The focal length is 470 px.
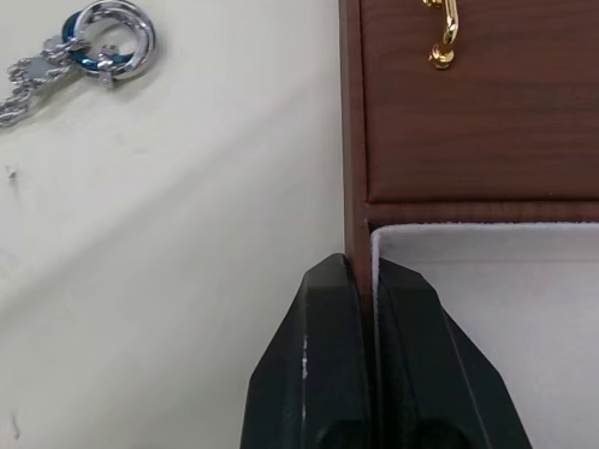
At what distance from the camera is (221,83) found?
4.88 inches

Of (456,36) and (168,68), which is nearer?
(456,36)

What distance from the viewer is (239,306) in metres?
0.103

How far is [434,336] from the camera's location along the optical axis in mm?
67

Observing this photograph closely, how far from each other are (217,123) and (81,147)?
34mm

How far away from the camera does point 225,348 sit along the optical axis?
0.100m

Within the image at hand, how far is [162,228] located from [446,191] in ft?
0.211

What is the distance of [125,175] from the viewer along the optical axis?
0.115 m

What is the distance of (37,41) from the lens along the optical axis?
0.421 ft

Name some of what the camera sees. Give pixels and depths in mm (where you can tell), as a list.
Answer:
- chain (106, 37)
- small gold handle (446, 21): 94 mm

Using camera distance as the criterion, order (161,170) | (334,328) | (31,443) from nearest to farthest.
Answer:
(334,328), (31,443), (161,170)

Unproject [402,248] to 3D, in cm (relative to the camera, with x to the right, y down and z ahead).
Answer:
(2.1, 0.5, 9.6)

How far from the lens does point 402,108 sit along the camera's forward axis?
0.090m

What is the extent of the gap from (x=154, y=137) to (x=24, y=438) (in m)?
0.071

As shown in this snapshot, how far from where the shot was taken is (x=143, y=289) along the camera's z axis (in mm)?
105

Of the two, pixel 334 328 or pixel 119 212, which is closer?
pixel 334 328

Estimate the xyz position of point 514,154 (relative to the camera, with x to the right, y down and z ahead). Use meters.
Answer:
(0.040, -0.013, 0.085)

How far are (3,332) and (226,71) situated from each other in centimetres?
8.1
